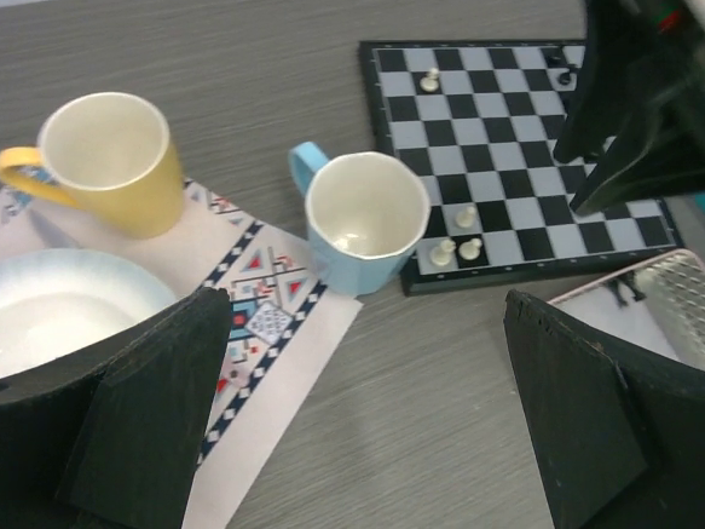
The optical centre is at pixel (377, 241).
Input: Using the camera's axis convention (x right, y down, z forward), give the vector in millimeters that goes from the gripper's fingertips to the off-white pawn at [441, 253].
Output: (60, -7, 265)
